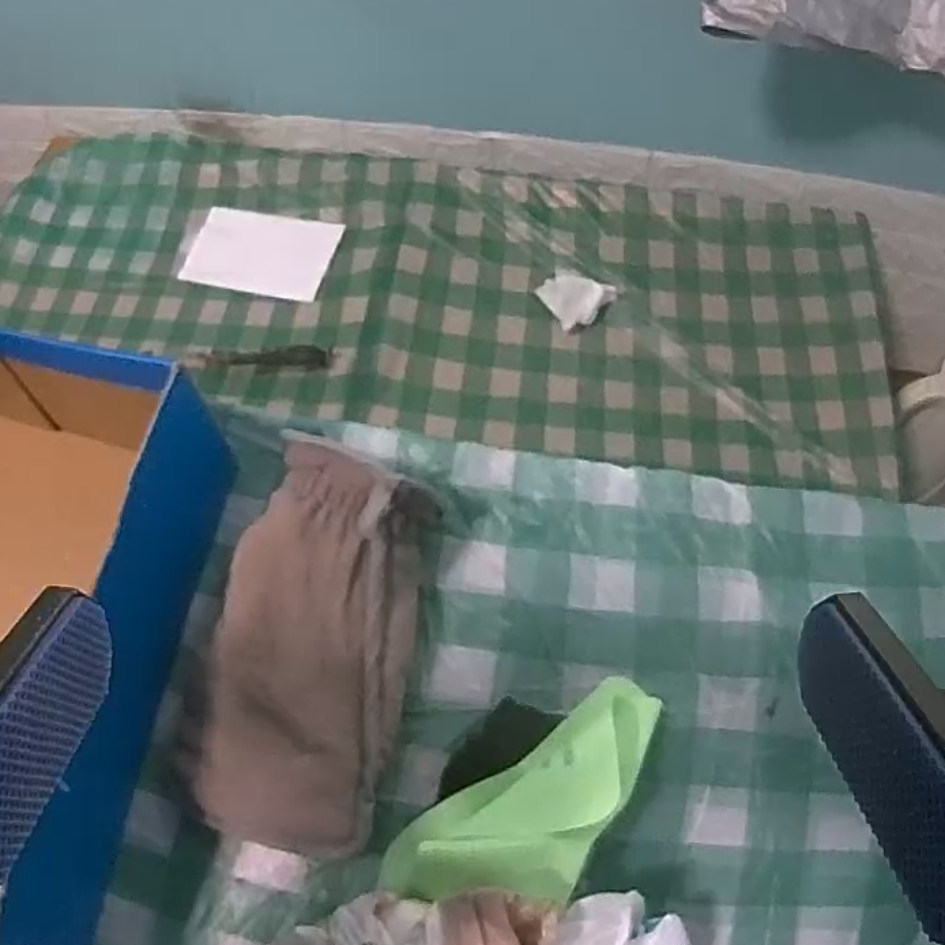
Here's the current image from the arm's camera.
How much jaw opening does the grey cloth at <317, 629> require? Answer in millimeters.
93 millimeters

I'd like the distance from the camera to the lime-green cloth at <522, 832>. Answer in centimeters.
31.2 centimeters

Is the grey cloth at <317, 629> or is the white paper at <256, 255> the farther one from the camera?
the white paper

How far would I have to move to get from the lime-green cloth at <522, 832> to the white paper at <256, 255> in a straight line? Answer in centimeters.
81.4 centimeters

